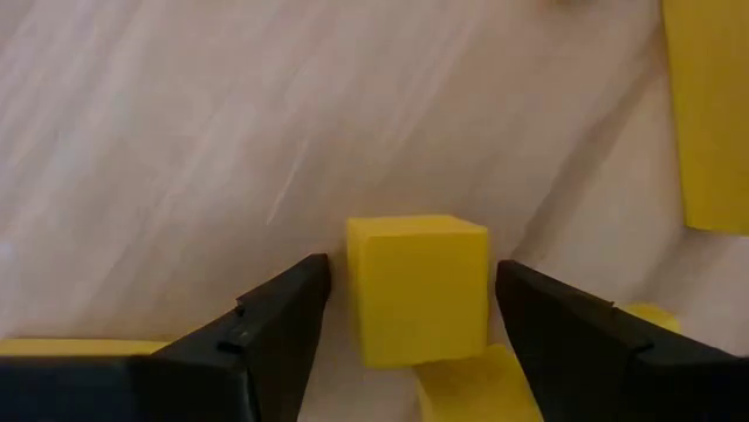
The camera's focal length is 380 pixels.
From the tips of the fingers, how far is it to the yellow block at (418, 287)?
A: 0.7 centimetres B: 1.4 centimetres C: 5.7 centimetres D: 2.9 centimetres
D
